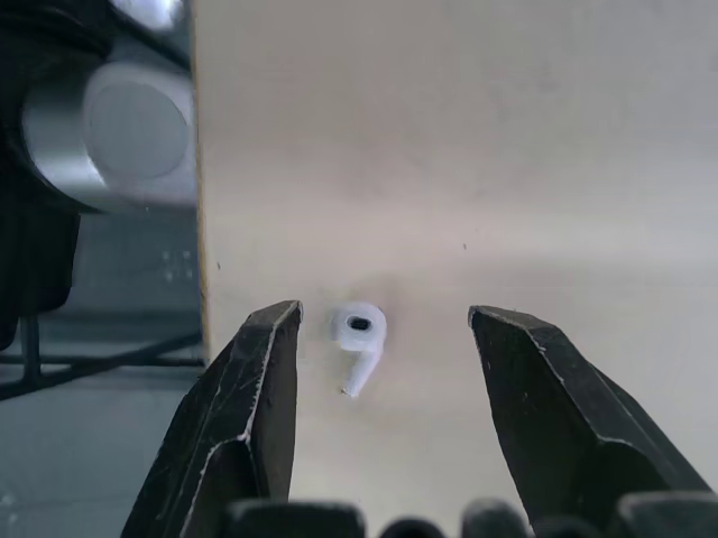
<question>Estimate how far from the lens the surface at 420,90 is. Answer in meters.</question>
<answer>0.127</answer>
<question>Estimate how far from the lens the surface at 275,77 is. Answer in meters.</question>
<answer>0.127</answer>
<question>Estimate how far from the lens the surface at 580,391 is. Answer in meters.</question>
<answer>0.065</answer>
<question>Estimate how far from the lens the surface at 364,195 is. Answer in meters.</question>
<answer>0.130</answer>
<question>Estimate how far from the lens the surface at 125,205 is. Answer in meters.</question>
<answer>0.280</answer>
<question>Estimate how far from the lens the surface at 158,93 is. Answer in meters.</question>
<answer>0.267</answer>
